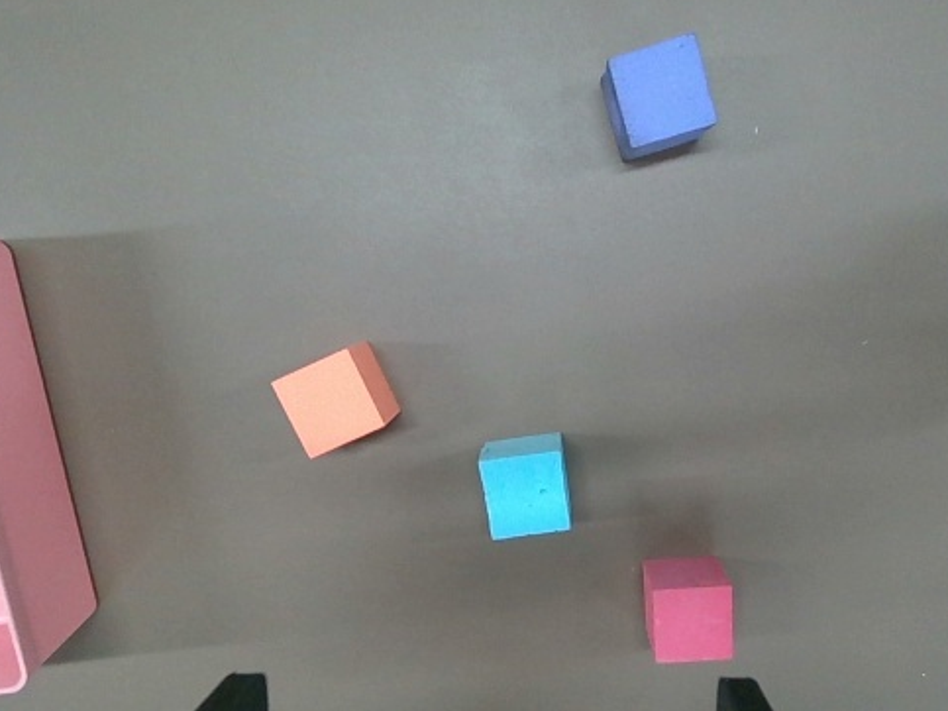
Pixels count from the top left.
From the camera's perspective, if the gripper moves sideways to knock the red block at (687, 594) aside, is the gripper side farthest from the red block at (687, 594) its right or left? left
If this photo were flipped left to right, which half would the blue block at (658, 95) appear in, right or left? left
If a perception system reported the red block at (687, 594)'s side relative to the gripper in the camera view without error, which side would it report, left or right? right
